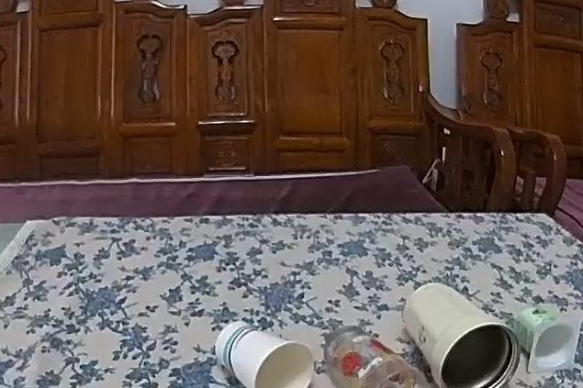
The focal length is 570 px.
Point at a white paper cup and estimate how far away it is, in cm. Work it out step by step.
Pixel: (273, 364)
Endpoints: (241, 383), (284, 339)
Span in the image = sqrt((284 - 241)^2 + (383 - 339)^2) = 62 px
Physical span ≈ 5.8 cm
Distance from the camera = focal length * physical span / span in the image = 570 * 5.8 / 62 = 53.3 cm
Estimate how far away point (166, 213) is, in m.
1.327
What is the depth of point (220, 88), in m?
1.568
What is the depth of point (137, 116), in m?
1.570
